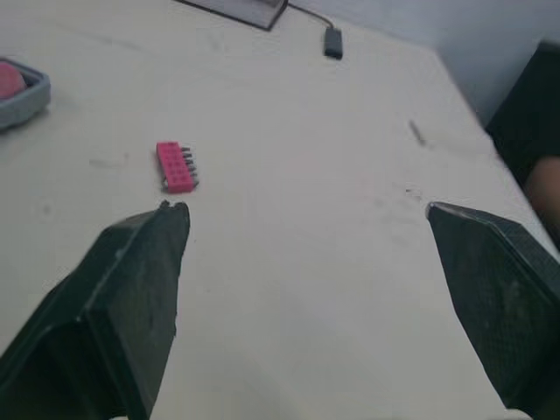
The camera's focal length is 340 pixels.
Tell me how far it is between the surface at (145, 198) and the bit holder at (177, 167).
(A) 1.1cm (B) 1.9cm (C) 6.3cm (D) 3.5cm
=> (D) 3.5cm
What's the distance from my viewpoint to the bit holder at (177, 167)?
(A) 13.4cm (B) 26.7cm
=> (B) 26.7cm
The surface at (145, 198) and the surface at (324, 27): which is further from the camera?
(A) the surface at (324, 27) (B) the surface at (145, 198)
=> (A) the surface at (324, 27)
